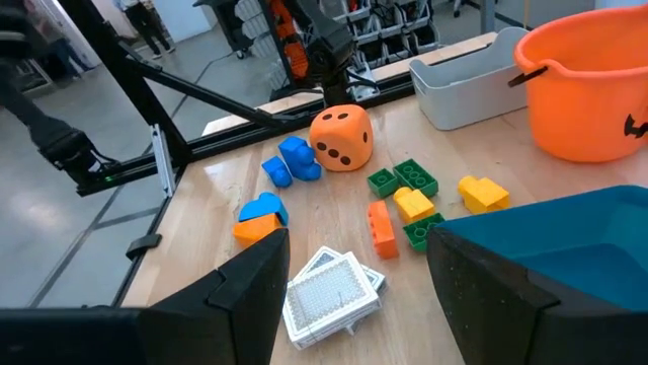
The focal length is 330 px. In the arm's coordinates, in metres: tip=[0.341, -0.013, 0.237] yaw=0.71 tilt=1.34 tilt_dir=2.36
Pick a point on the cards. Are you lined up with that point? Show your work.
Cards: pixel (329, 295)
Where the gripper would land if lowered vertically: below the picture
Error right in the picture: about -0.065 m
Error up in the picture: about 0.123 m
Picture right, in the arm's axes = (cos(yaw), sin(yaw)) = (cos(0.71), sin(0.71)) = (0.758, 0.652)
Picture up, in the arm's axes = (-sin(yaw), cos(yaw)) = (-0.652, 0.758)
Move = error right * picture right + error up * picture up = -0.065 * (0.758, 0.652) + 0.123 * (-0.652, 0.758) = (-0.129, 0.051) m
Target = tip + move = (0.341, -0.013) + (-0.129, 0.051) = (0.212, 0.038) m
Length of the move = sqrt((-0.129)^2 + 0.051^2) = 0.139 m
Lined up (within 0.02 m)? 0.139 >= 0.02, so no
